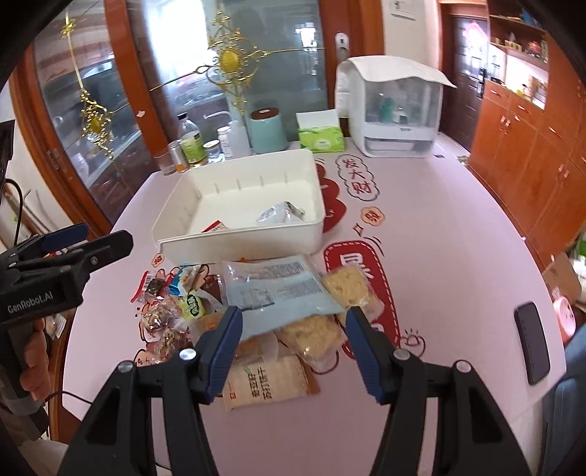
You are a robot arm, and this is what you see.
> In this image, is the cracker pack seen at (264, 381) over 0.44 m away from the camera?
No
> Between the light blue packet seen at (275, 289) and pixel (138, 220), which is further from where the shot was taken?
Pixel (138, 220)
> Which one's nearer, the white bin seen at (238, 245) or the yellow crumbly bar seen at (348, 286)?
The yellow crumbly bar
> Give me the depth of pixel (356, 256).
0.374 m
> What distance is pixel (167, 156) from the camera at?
0.630 m
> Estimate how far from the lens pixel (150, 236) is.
0.480 m
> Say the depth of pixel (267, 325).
0.246 m
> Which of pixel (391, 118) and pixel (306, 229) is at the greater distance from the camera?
Pixel (391, 118)
